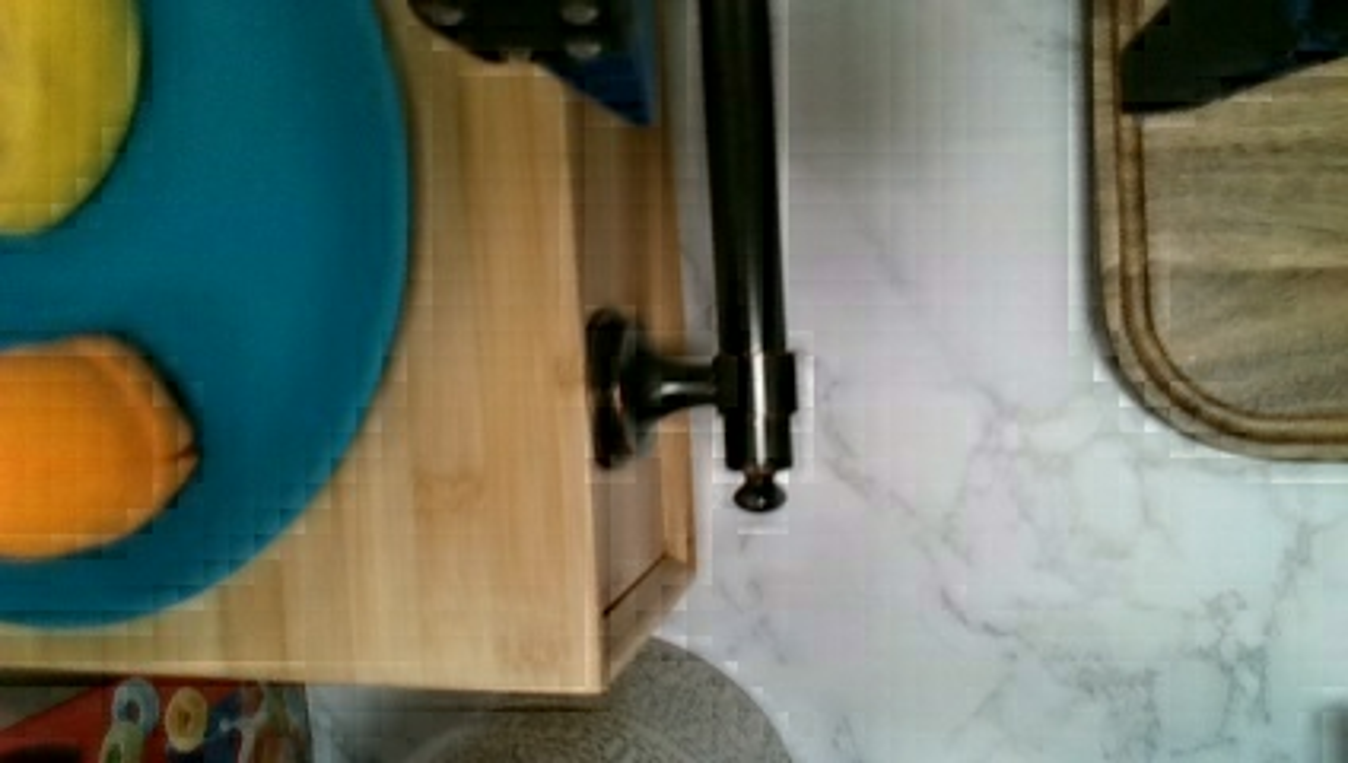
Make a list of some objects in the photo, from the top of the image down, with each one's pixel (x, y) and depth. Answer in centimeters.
1. yellow toy fruit: [68, 68], 25.6 cm
2. wooden cutting board: [1222, 230], 32.8 cm
3. blue plate: [249, 233], 27.4 cm
4. orange toy food: [93, 443], 25.3 cm
5. wooden cutting board: [468, 535], 27.1 cm

